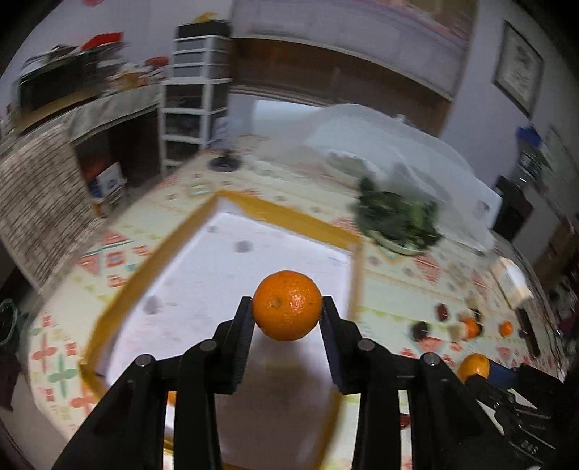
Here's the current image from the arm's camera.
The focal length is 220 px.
Operator: Across, is the orange at (286, 304) bigger than 2.7 inches?
Robot: no
Operator: distance from camera to the orange at (286, 304)?
Robot: 3.9 inches
Operator: How distant is the yellow-rimmed tray at (270, 379) from the orange at (286, 304)?
Robot: 5.3 inches
Operator: Camera distance of the yellow-rimmed tray at (270, 379)?
Robot: 7.3 inches
